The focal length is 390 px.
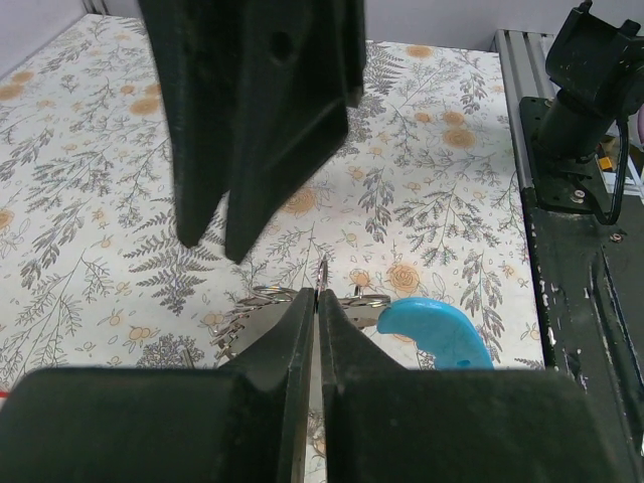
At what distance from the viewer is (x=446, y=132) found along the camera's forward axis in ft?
1.577

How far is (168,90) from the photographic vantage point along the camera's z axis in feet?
0.459

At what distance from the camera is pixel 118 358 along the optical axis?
0.993 feet

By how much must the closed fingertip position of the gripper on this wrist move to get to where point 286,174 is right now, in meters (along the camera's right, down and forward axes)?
(-0.012, -0.049, 0.015)

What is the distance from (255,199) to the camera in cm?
14.5

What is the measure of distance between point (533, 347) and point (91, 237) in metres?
0.410

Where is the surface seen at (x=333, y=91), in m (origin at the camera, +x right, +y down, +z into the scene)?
(0.004, -0.062, 0.155)

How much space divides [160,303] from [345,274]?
0.162 metres

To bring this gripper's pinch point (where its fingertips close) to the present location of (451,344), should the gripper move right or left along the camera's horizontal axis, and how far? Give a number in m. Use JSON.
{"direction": "right", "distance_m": 0.064}

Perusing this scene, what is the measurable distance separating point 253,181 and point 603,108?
377 mm

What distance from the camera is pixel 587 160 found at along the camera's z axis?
1.389ft

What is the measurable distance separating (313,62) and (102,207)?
0.342m

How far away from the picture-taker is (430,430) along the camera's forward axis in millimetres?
31

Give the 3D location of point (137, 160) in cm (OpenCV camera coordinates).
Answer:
(-21.5, -9.9, 44.6)

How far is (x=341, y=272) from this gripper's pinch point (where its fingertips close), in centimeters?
20.6

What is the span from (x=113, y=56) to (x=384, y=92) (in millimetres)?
419

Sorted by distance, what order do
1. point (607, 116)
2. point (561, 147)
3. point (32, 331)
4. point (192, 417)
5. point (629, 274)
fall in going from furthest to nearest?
1. point (561, 147)
2. point (607, 116)
3. point (629, 274)
4. point (32, 331)
5. point (192, 417)

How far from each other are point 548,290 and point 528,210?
96mm

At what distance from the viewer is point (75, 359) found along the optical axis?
11.98 inches

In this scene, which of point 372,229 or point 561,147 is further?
point 561,147

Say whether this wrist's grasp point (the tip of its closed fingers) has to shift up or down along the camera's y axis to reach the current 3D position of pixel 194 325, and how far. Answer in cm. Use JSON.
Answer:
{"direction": "down", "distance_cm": 4.6}

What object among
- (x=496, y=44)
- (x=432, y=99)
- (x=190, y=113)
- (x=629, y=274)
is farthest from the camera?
(x=496, y=44)

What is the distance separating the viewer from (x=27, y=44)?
0.609m

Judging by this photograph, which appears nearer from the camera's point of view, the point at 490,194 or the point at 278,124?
the point at 278,124

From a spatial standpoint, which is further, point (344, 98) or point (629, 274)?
point (629, 274)

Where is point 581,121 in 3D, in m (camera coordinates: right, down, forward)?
(0.262, -0.128, 0.395)

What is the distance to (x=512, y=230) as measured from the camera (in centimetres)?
38.5
